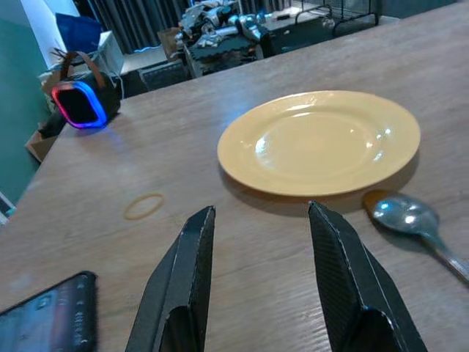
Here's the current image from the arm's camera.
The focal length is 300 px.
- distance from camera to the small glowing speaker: 50.7 cm
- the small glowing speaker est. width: 12.6 cm
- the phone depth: 21.2 cm
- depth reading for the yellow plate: 32.6 cm
